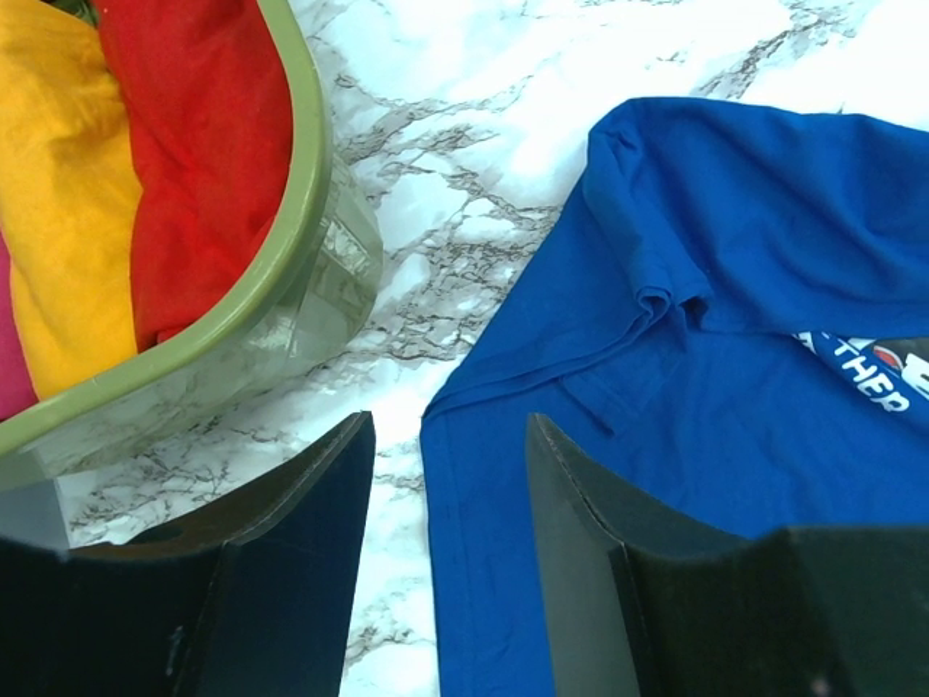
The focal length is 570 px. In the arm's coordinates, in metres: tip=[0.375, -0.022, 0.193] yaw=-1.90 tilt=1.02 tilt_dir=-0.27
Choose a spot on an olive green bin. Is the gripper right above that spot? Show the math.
Olive green bin: at (301, 301)
Where the gripper would land: (490, 432)
Offset right in the image ≈ -0.061 m
Offset up in the image ≈ 0.048 m
Image right, in the arm's axes = (cos(yaw), sin(yaw)) = (cos(-1.90), sin(-1.90)) = (-0.323, -0.946)
Image up, in the arm's axes = (-sin(yaw), cos(yaw)) = (0.946, -0.323)
Move = offset right × image right + offset up × image up = -0.061 × (-0.323, -0.946) + 0.048 × (0.946, -0.323) = (0.065, 0.042) m
Target = tip + move = (0.375, -0.022) + (0.065, 0.042) = (0.440, 0.020) m
Length of the move = √(0.065² + 0.042²) = 0.077 m
Lined up (within 0.02 m)? 0.077 ≥ 0.02, so no
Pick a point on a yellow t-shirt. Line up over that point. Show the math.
Yellow t-shirt: at (68, 185)
Where the gripper would land: (490, 432)
Offset right in the image ≈ -0.188 m
Offset up in the image ≈ 0.113 m
Image right, in the arm's axes = (cos(yaw), sin(yaw)) = (cos(-1.90), sin(-1.90)) = (-0.323, -0.946)
Image up, in the arm's axes = (-sin(yaw), cos(yaw)) = (0.946, -0.323)
Move = offset right × image right + offset up × image up = -0.188 × (-0.323, -0.946) + 0.113 × (0.946, -0.323) = (0.168, 0.141) m
Target = tip + move = (0.375, -0.022) + (0.168, 0.141) = (0.543, 0.119) m
Length of the move = √(0.168² + 0.141²) = 0.219 m
Lined up already (within 0.02 m)? 0.219 ≥ 0.02, so no
